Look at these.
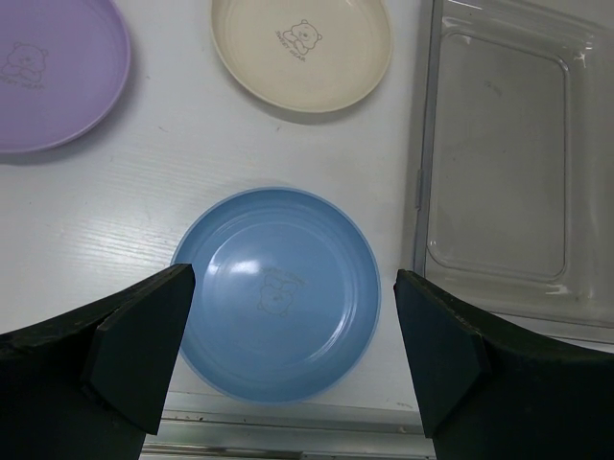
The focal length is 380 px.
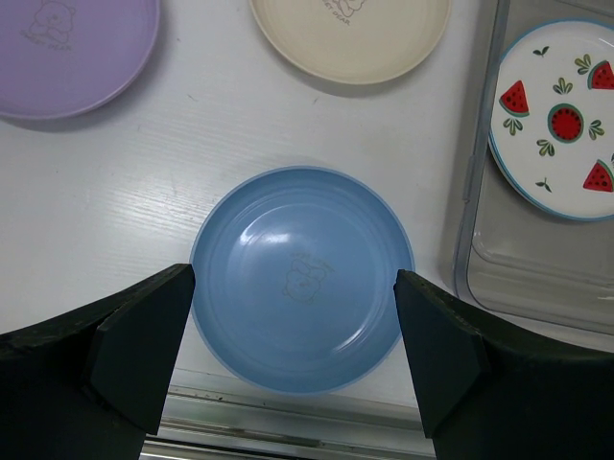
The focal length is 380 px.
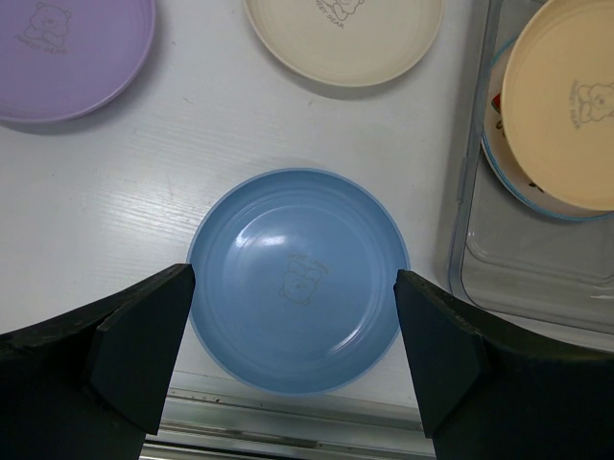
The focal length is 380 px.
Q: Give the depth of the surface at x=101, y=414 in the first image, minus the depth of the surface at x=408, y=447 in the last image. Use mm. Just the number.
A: -275
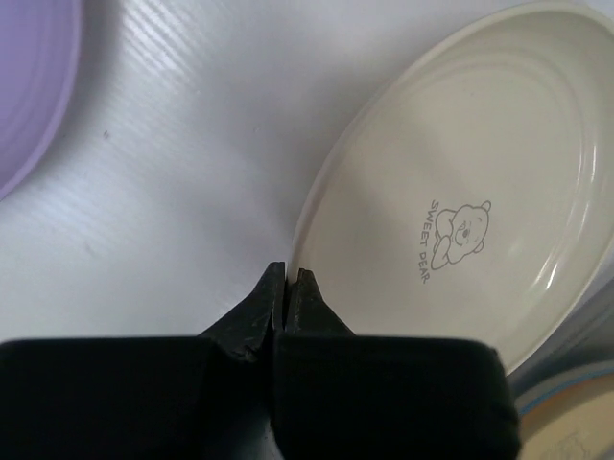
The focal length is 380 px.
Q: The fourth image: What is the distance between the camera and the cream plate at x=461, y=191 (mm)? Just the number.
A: 181
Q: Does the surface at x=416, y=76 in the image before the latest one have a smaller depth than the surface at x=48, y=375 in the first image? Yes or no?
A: No
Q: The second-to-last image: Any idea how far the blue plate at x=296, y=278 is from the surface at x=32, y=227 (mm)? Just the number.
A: 236
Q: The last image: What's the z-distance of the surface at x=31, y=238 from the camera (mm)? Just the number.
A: 174
